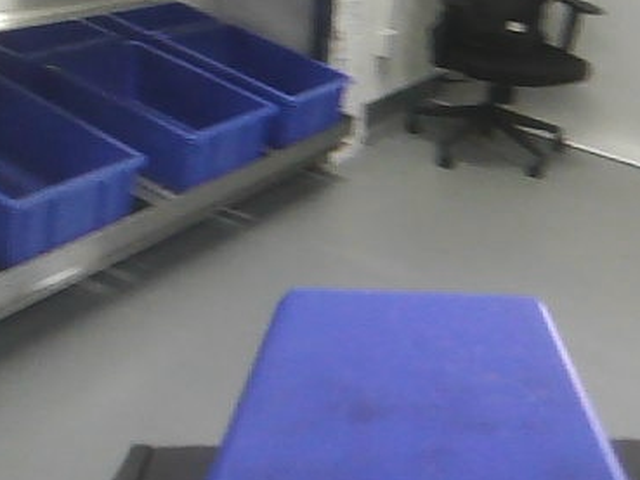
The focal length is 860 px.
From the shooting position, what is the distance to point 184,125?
2245 mm

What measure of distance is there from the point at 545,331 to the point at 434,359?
0.016 m

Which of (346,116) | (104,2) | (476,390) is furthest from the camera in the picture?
(346,116)

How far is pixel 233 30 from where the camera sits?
2.483 metres

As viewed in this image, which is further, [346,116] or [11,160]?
[346,116]

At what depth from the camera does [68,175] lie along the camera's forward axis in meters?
1.896

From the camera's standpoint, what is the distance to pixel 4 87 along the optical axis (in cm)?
190.5

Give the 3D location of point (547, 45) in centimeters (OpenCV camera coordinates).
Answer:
(74.3, -63.8, 277.9)

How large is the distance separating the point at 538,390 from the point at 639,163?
3057 millimetres

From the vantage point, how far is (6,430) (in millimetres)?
1610

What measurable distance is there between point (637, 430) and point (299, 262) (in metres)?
0.948

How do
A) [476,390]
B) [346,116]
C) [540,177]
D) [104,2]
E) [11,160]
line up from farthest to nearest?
[540,177]
[346,116]
[11,160]
[104,2]
[476,390]

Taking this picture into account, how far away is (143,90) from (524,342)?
7.463 feet

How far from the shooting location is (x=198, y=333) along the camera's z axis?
6.298 feet

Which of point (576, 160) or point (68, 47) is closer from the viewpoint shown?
point (68, 47)

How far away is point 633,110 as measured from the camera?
292.0 cm

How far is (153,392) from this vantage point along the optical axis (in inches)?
67.77

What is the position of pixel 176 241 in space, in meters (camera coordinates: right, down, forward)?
(-0.376, 0.006, 2.315)

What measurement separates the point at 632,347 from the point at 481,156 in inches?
47.94

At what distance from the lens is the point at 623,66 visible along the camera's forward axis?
289.8 cm

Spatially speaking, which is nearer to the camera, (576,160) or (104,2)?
(104,2)

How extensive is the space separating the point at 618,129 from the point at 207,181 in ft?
5.342

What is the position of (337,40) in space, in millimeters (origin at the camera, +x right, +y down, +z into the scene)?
(53, -584, 2542)
